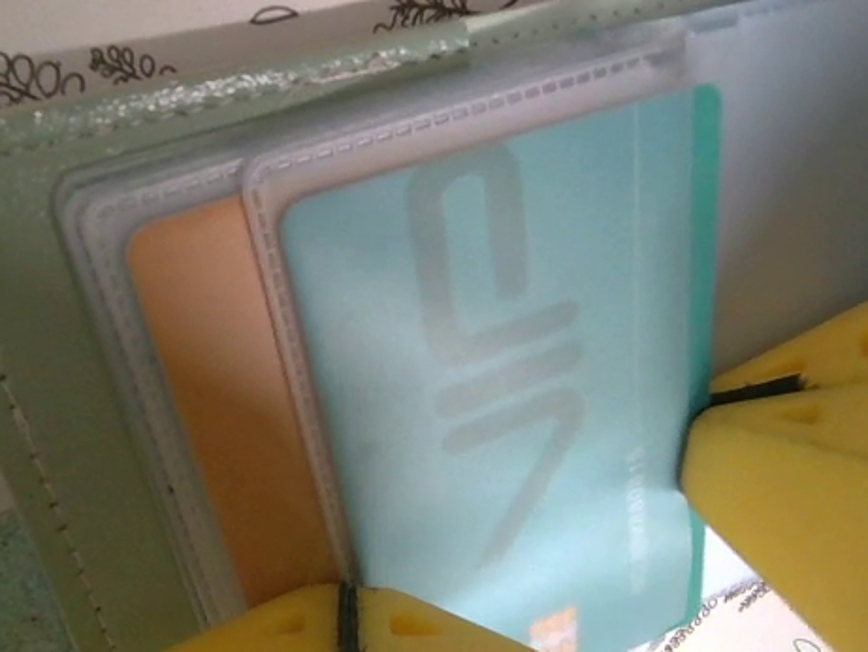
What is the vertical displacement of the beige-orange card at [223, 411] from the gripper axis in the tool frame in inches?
up: 1.3 in
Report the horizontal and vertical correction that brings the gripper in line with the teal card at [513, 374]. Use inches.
right: 0.8 in and up: 1.2 in
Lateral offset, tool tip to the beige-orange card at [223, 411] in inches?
left: 0.5 in
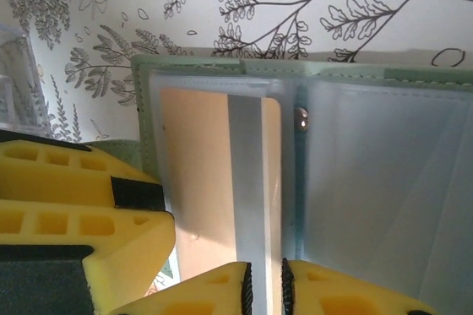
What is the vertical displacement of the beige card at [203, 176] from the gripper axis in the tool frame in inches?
up: 0.7 in
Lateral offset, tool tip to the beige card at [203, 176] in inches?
left: 0.8 in
